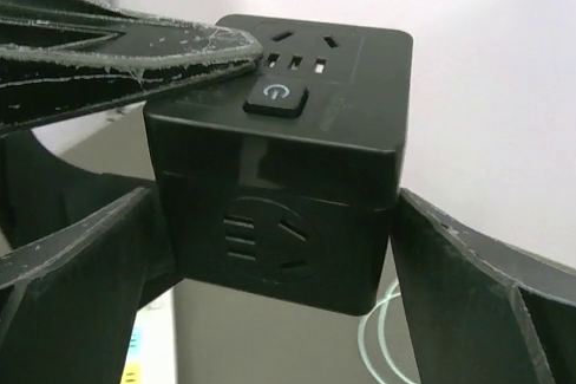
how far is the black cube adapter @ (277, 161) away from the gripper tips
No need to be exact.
5 centimetres
